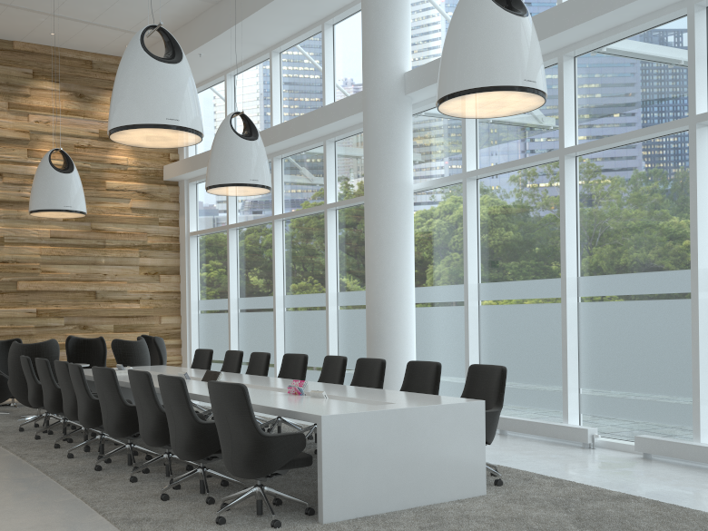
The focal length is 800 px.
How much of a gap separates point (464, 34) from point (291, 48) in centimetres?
817

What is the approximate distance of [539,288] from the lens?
944 centimetres

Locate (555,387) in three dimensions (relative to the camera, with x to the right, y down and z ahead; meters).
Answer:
(2.29, 1.38, 9.17)

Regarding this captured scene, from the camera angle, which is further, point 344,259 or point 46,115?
point 46,115

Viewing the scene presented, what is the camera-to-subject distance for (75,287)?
1545cm

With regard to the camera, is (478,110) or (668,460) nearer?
(478,110)

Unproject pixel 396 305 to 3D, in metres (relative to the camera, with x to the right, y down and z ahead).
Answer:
(0.55, 0.52, 10.50)

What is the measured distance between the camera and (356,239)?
12502 millimetres

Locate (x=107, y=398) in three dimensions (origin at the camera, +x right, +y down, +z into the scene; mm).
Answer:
(-2271, 1228, 7257)

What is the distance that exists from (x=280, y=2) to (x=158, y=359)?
6.02 metres

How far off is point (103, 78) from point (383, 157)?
8.00 m

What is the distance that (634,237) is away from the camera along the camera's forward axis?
8.36 meters

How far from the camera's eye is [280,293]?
1410 cm

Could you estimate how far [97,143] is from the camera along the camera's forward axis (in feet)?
52.3

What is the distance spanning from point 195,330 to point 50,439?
7355 mm

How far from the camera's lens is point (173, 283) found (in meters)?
16.6

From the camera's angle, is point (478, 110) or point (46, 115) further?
point (46, 115)

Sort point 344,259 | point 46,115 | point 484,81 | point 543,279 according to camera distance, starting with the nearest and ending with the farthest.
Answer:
point 484,81 → point 543,279 → point 344,259 → point 46,115

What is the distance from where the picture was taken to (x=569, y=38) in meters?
8.77

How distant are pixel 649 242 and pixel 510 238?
1.95 metres

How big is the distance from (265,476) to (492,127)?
6.23m

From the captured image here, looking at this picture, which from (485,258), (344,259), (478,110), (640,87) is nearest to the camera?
(478,110)

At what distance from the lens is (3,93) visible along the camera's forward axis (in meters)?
15.0
